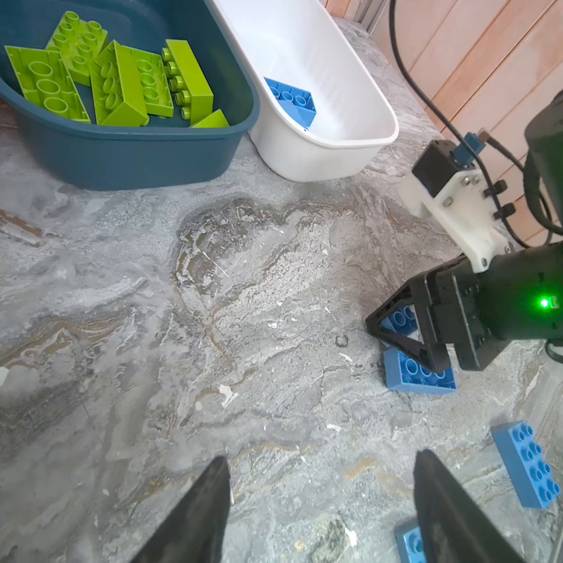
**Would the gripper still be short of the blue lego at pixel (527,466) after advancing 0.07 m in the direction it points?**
yes

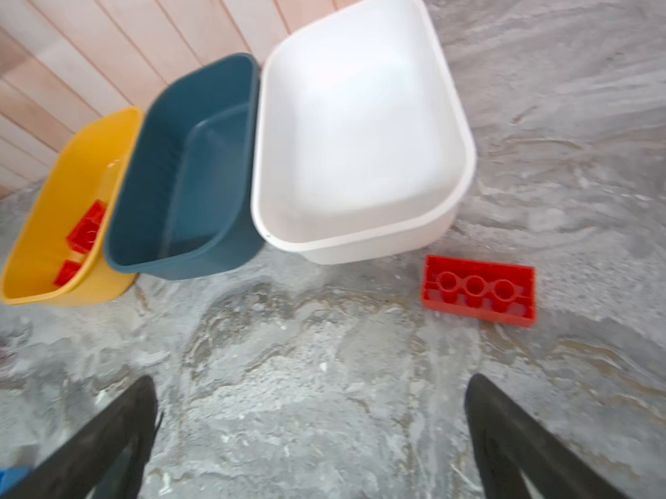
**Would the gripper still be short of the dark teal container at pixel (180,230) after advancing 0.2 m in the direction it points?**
yes

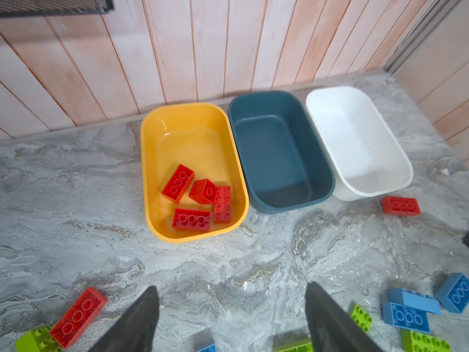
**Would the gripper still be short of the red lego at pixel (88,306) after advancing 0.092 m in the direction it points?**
yes

